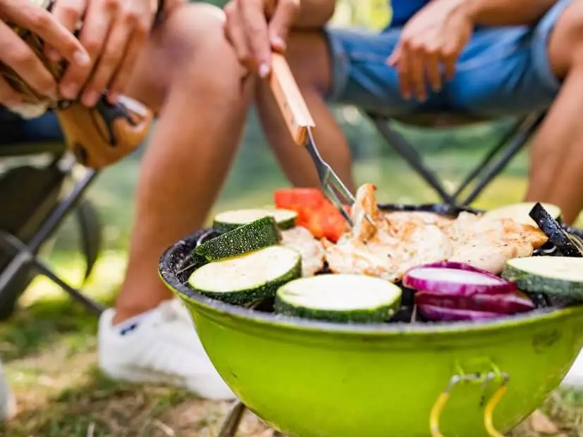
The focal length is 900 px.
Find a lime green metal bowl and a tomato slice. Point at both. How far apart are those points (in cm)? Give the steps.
Lime green metal bowl: pixel (388, 371), depth ≈ 57.1 cm
Tomato slice: pixel (313, 211), depth ≈ 75.5 cm
Difference across the image ≈ 12.0 cm
Depth difference = 75.5 - 57.1 = 18.4 cm
Distance = sqrt(difference across the image^2 + depth difference^2) = sqrt(12.0^2 + 18.4^2) = 22.0 cm
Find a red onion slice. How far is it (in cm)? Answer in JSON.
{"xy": [478, 302], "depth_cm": 58.6}
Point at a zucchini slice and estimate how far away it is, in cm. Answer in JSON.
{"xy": [571, 276], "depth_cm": 58.1}
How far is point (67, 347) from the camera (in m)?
1.075
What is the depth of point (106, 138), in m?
0.915
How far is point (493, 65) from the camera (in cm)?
102.8
